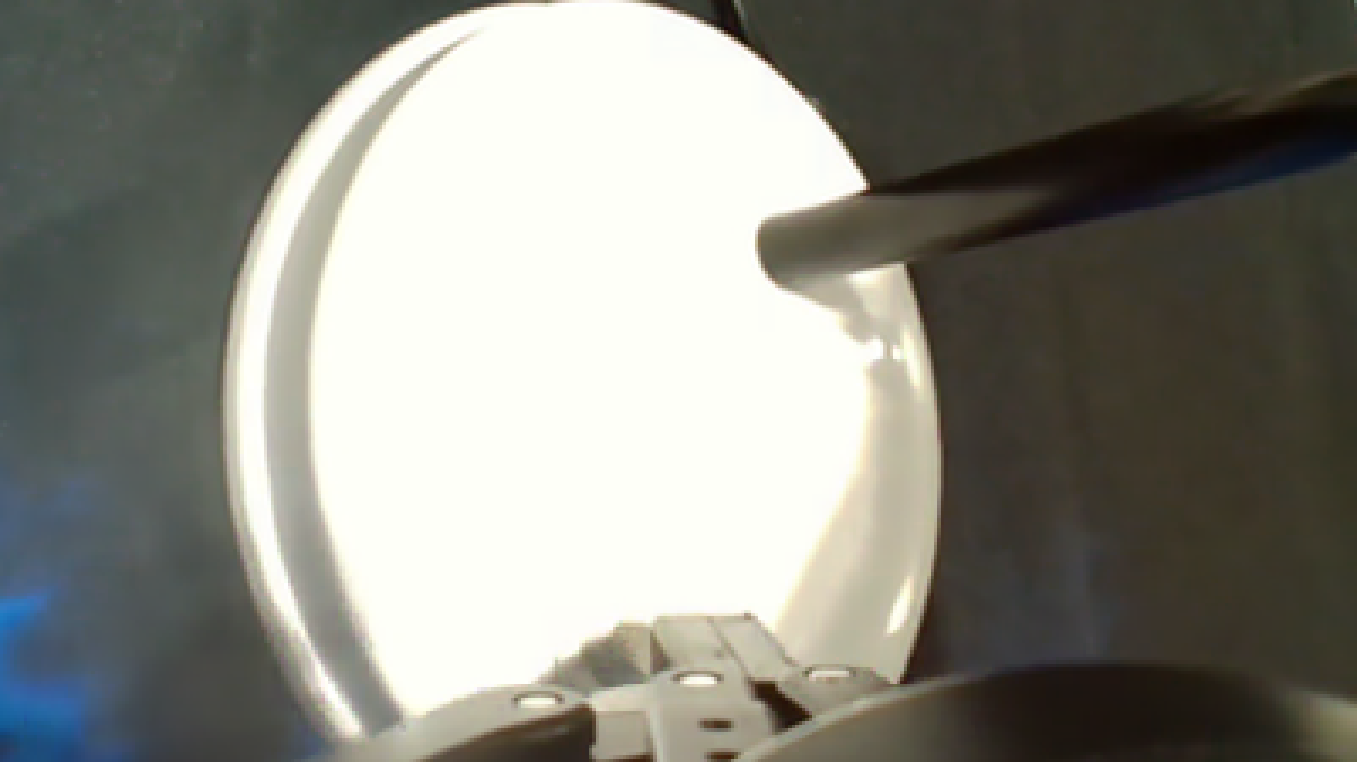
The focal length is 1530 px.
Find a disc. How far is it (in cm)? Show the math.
Location: (573, 438)
Edges: (533, 6), (603, 632)
Size in the image = sqrt((603 - 533)^2 + (632 - 6)^2) = 630 px
Physical size: about 9.8 cm
Distance from the camera = focal length * physical size / size in the image = 1530 * 9.8 / 630 = 23.8 cm
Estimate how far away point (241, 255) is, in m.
0.23
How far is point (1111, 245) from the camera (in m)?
0.39
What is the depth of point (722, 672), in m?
0.14
